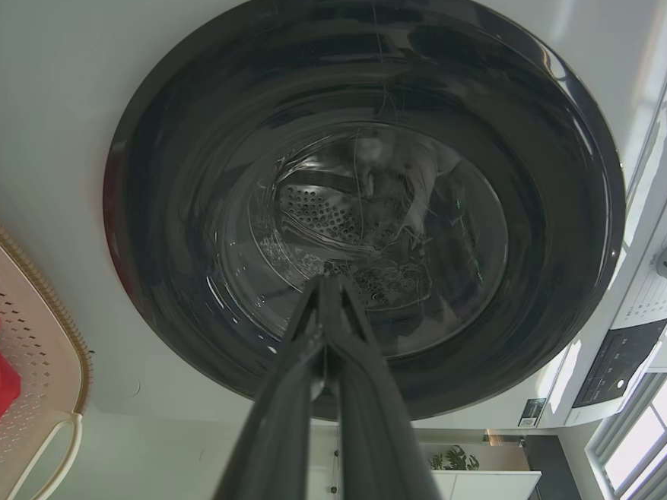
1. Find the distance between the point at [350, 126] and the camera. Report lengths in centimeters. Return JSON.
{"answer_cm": 32.7}
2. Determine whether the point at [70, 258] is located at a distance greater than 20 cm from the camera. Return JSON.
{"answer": true}
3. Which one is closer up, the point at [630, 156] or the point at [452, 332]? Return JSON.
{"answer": "point at [630, 156]"}
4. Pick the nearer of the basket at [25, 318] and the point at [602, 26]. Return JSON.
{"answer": "point at [602, 26]"}
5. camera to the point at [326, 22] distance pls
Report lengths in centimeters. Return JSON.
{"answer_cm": 26.3}
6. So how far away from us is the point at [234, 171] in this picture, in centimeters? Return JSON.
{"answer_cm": 34.4}
